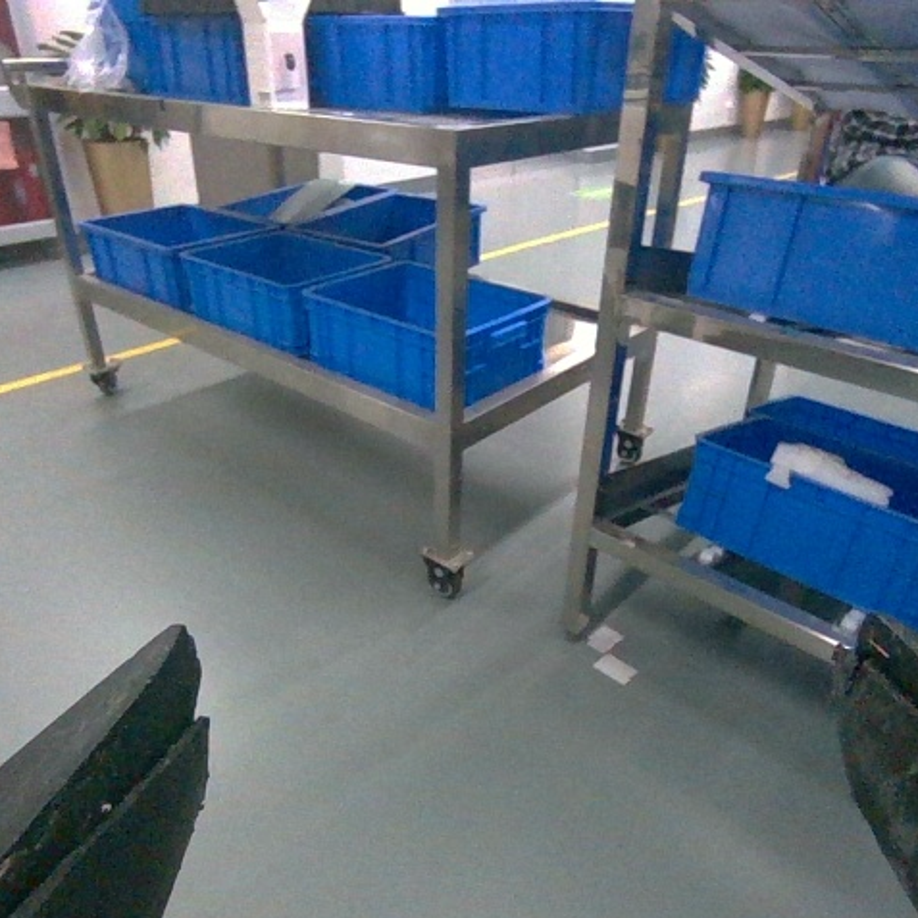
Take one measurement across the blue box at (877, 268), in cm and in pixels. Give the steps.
Physical size ~ 16.8 cm
Endpoints: (867, 336), (889, 195)
Apparent size = sqrt((889 - 867)**2 + (336 - 195)**2) = 143 px
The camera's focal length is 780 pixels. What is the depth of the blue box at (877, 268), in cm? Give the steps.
Depth = focal length * physical size / apparent size = 780 * 16.8 / 143 = 91.6 cm
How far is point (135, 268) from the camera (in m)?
2.007
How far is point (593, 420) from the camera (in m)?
1.252
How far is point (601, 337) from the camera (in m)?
1.187
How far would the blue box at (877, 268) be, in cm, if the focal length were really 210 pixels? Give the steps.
Depth = focal length * physical size / apparent size = 210 * 16.8 / 143 = 24.7 cm
